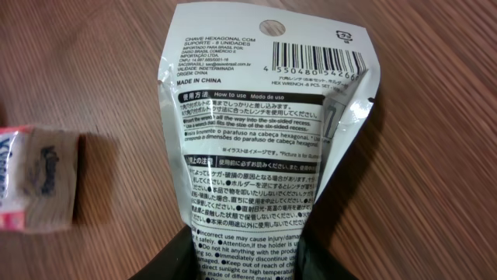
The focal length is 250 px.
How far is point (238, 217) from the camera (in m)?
0.07
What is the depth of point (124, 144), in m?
0.13
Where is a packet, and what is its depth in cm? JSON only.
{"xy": [265, 94], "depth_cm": 7.8}
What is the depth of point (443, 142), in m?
0.10
